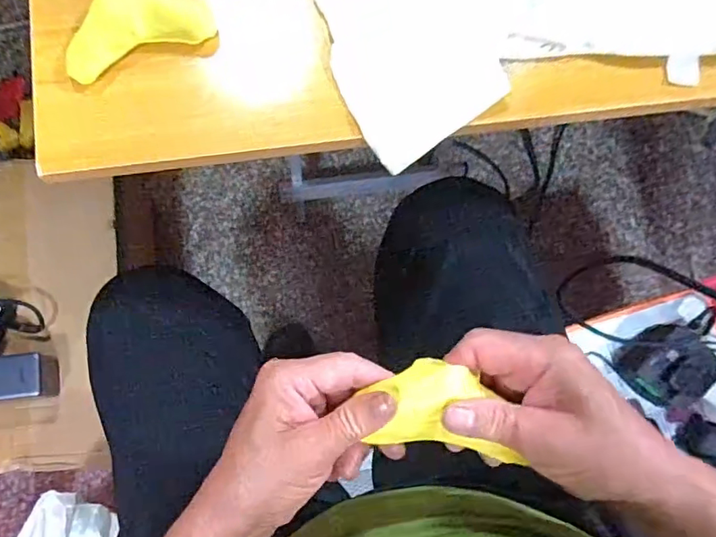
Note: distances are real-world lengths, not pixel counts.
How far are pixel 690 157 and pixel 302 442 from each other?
947 millimetres

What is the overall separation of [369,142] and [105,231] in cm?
47.1

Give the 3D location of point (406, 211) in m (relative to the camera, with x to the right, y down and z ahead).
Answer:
(0.077, -0.091, 0.886)

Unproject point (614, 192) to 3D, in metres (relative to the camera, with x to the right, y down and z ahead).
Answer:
(0.420, -0.120, 0.936)

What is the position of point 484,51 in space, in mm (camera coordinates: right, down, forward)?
(85, -149, 391)

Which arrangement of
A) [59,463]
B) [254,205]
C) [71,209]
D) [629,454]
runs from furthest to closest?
[254,205] → [71,209] → [59,463] → [629,454]

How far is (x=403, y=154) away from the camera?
1.271 feet

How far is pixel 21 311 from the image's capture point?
619mm

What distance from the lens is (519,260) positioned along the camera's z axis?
902mm

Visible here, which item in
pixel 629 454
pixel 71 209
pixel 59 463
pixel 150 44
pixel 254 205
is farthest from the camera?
pixel 254 205

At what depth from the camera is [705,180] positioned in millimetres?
956

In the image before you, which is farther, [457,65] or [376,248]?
[376,248]

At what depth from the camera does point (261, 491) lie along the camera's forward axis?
246 mm

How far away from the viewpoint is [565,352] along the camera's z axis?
267mm

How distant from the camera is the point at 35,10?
15.12 inches

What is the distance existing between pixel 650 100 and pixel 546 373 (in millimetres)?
249

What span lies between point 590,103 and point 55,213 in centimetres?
61.9

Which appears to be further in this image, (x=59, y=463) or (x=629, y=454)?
(x=59, y=463)

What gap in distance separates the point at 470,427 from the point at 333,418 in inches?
2.69

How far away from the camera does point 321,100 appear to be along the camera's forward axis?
1.267 ft

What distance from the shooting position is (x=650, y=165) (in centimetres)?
94.7

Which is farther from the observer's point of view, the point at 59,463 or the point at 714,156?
the point at 714,156

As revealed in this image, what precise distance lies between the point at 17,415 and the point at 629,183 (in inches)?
38.92
